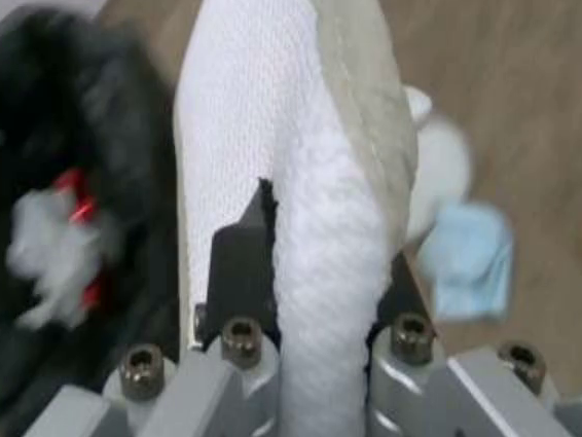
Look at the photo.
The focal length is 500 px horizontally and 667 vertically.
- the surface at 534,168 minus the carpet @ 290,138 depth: 55 cm
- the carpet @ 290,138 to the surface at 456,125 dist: 64 cm
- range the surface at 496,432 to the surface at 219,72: 11 cm
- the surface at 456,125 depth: 71 cm
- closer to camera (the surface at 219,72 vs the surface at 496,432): the surface at 496,432
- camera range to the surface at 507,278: 60 cm
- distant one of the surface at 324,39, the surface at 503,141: the surface at 503,141
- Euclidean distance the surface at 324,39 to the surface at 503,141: 63 cm
